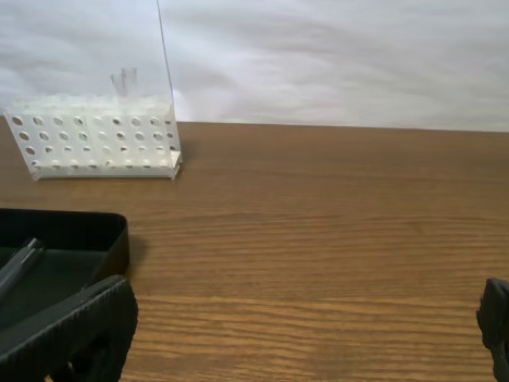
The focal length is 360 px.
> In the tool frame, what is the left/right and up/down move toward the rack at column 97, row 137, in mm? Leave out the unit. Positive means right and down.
[-261, 75]
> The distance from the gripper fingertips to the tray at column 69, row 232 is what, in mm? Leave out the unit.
324
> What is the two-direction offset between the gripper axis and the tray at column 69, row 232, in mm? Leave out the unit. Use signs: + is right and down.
[-227, 120]
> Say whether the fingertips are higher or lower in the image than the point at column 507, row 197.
lower
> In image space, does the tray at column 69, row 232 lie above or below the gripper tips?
above
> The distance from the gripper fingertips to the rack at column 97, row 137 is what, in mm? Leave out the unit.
429
